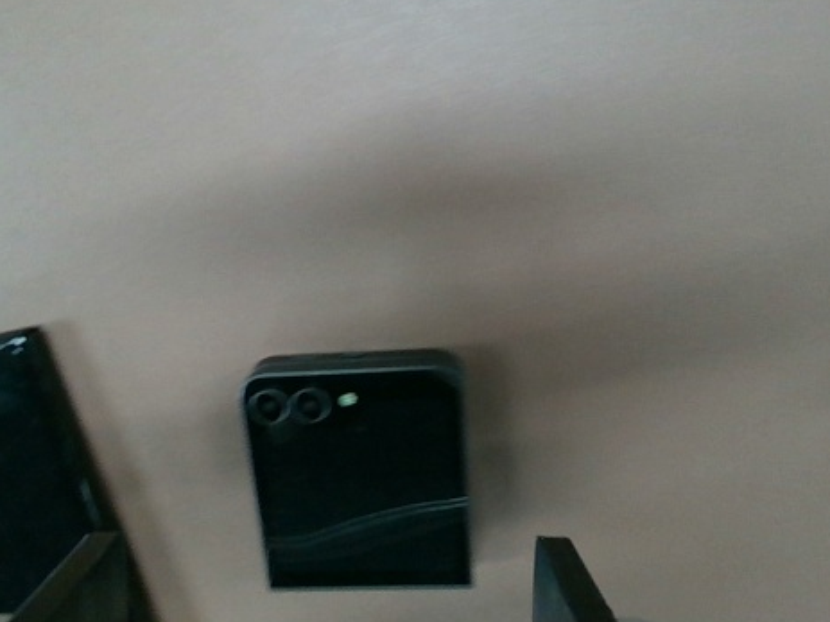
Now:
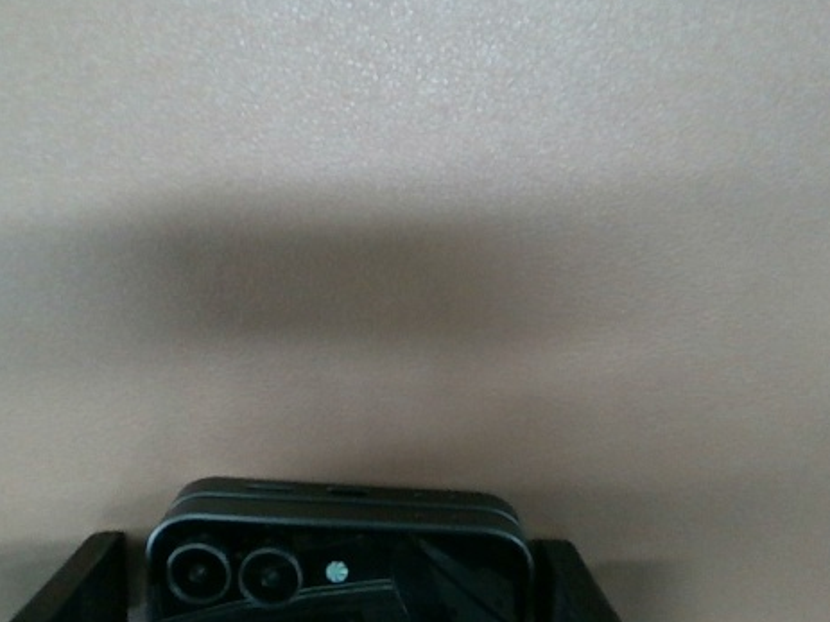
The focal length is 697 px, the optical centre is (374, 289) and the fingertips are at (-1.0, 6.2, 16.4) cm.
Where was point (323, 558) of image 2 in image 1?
[341, 391]
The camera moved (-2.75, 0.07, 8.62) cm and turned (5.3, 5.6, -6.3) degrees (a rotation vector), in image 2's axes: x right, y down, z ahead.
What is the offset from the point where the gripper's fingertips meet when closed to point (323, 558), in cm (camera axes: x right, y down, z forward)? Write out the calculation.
In image 1: (341, 391)
Lens distortion: small
With the camera's turn undone = (341, 391) rotated by (-5.3, -5.6, 6.3) degrees = (256, 451)
Shift in y = 451 - 558 = -107 px
Pixels from centre = 451 - 289 = 162 px
Depth = (focal length · move down - pixels from centre · move ahead) / shift = (697 · 0.07 - 162 · 8.62) / (-107) = (48.79 - 1396.44) / (-107) = -1347.65 / (-107) = 12.6 cm
Right of the camera = (x - centre x) · depth / focal length = (323 - 374) · 12.6 / 697 = -0.9 cm
Down from the camera = (y - centre y) · depth / focal length = (558 - 289) · 12.6 / 697 = 4.9 cm
From the fingertips = (right, down, depth) - fingertips = (-0.9, 4.9, 12.6) - (-1.0, 6.2, 16.4) = (0.1, -1.3, -3.8) cm
Between the fingers? maybe
